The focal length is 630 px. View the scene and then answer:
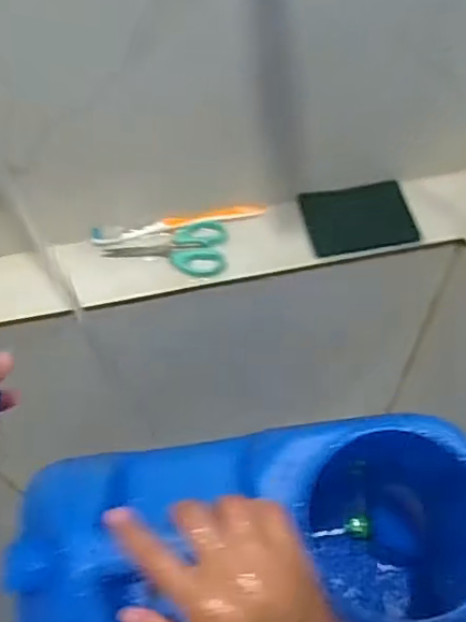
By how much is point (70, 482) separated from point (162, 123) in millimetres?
320

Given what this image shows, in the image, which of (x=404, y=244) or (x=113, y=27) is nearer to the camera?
(x=113, y=27)

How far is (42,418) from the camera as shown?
0.646 m

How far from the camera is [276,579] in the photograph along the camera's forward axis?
0.347 meters

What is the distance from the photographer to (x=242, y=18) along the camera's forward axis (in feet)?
1.703

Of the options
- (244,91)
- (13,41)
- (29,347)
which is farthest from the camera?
(29,347)

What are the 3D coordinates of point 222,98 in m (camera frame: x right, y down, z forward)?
(-0.010, -0.180, 0.564)

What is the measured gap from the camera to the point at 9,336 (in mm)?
632

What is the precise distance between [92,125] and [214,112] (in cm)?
10.6

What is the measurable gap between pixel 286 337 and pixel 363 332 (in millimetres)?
102

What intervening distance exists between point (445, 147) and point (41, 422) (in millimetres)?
510

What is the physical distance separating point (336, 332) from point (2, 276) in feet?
1.189

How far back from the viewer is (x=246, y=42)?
53.4cm

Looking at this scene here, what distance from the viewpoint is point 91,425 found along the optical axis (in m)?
0.658

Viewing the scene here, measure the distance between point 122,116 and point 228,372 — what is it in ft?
0.912

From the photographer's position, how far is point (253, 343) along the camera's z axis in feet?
2.251

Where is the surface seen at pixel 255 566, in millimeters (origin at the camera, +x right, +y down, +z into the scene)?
(13, 146, 351)

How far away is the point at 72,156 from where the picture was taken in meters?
0.585

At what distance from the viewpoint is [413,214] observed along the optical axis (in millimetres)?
664

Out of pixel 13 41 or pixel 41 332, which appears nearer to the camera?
pixel 13 41

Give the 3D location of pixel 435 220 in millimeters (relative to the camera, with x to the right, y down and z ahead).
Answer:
(202, -88, 660)

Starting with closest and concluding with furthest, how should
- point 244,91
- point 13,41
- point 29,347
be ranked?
point 13,41
point 244,91
point 29,347

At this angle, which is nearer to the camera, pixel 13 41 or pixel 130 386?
pixel 13 41
